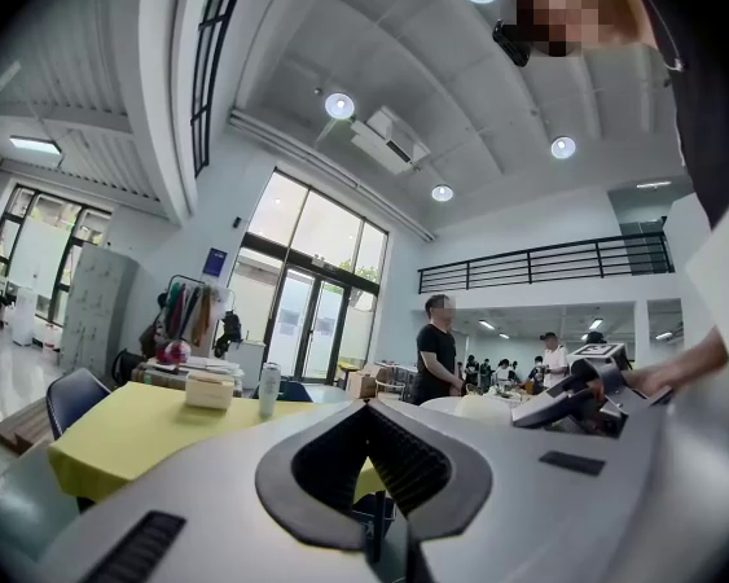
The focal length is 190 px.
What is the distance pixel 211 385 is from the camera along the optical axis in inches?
25.15

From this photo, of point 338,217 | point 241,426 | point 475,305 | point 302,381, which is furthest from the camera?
point 338,217

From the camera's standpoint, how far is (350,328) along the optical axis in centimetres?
472.1

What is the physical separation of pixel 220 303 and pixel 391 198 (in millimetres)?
4997

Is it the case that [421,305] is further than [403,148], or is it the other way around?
[421,305]

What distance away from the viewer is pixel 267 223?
3.791 meters

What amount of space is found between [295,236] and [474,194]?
17.119 ft

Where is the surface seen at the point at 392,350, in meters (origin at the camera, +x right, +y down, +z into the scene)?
(0.763, 1.569, 5.056)

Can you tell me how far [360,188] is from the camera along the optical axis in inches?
180.06

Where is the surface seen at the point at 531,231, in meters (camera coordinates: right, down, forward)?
(3.941, -1.487, 3.774)

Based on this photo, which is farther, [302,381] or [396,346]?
[396,346]

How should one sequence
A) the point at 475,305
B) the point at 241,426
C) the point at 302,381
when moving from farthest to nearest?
the point at 475,305, the point at 302,381, the point at 241,426

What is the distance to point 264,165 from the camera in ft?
11.591

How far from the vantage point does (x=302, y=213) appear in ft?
14.127

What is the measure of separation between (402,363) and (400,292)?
200.6 cm

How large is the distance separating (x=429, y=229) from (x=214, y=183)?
19.522 ft

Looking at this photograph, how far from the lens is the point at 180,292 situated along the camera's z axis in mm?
2178

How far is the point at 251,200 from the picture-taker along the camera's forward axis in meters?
3.347

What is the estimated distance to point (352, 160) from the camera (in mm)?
4711

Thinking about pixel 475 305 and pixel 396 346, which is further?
pixel 396 346

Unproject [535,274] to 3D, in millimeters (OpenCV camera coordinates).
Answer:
(3694, -433, 3486)

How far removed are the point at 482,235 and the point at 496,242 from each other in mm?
500

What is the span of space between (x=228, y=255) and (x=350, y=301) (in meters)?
2.839
